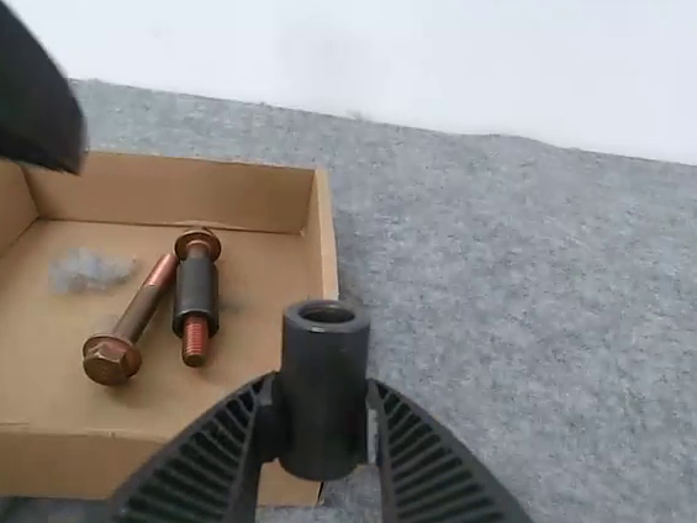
What's the 3D distance the point at x=691, y=58 to the held sleeve at x=322, y=387, in centimeters? Just the number. Answer: 48.2
Estimate the distance between the camera and the held sleeve at x=322, y=387. Measure in centimeters. Just the number. Answer: 11.4
Please compute the straight-line distance between the point at x=346, y=464 and the point at x=616, y=288. Measure in centimeters. Just the number. Answer: 28.2
Depth to the point at x=616, y=288, please. Measure in centimeters. Just the number. Answer: 34.8
I want to know how far the point at x=333, y=366 is from the camera. Measure in centimeters. Just the number. Answer: 11.3
Report the depth value at the point at x=346, y=464. Measure in centimeters. Just the number. Answer: 12.1
